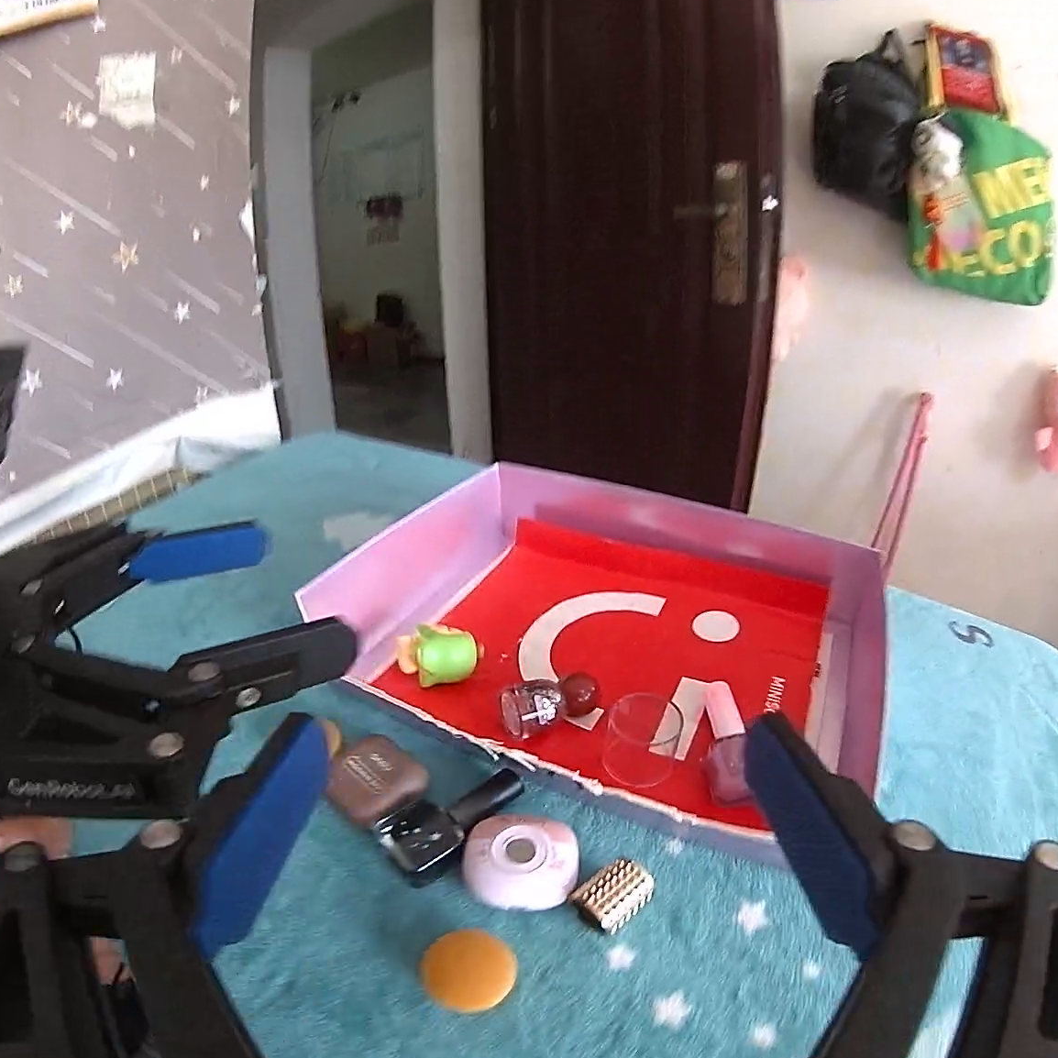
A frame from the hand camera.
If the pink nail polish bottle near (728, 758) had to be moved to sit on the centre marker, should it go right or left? left
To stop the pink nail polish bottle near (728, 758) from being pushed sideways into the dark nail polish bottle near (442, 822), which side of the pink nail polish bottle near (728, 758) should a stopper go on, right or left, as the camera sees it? left
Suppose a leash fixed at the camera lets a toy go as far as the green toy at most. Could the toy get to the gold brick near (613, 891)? yes
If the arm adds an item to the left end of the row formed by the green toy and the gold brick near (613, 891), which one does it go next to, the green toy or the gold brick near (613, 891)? the green toy
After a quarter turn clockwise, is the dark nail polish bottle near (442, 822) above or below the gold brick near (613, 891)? above
